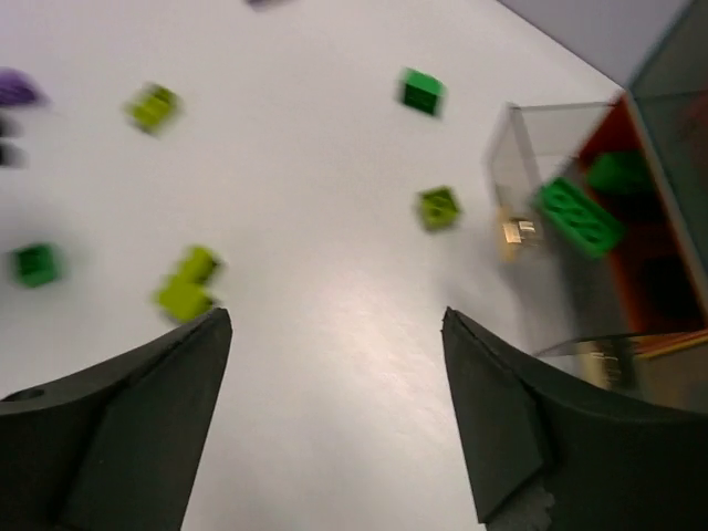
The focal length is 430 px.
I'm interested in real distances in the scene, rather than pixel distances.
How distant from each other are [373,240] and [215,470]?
0.241 m

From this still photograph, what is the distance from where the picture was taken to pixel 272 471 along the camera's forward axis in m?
0.344

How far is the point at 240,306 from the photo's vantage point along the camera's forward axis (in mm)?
396

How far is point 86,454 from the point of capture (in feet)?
0.230

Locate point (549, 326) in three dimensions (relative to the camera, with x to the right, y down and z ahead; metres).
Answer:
(0.121, 0.034, 0.268)

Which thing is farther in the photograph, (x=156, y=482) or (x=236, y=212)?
(x=236, y=212)

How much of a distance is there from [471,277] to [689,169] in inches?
7.49

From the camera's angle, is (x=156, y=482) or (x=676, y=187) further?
(x=676, y=187)

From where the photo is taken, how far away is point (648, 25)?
43.1cm

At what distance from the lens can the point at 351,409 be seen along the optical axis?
0.361 meters

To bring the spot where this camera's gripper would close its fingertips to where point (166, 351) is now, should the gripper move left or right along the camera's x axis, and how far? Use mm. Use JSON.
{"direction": "left", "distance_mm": 38}

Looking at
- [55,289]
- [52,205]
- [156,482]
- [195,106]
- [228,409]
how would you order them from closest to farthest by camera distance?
[156,482], [228,409], [55,289], [52,205], [195,106]

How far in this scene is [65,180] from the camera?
45.0 centimetres

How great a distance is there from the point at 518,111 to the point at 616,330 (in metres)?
0.175

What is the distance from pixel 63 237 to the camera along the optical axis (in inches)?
16.75

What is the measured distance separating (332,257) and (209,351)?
0.941 feet

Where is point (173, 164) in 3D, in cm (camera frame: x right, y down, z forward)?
(-19.1, -11.4, 45.5)

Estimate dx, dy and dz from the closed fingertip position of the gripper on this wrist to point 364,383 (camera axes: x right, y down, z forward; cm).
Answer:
(1.5, 7.8, 22.0)

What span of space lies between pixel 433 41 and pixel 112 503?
554 mm

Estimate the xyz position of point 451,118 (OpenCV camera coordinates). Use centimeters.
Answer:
(10.6, -16.6, 46.9)

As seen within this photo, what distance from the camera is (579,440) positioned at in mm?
61

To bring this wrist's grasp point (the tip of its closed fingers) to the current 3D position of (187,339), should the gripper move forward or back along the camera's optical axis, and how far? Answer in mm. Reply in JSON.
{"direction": "back", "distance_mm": 36}

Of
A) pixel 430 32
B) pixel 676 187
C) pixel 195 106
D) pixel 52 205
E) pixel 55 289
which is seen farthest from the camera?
pixel 430 32

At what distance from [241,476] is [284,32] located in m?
0.487

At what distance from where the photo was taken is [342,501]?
1.101 feet

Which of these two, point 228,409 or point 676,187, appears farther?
point 228,409

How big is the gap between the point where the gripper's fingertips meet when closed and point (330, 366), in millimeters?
235
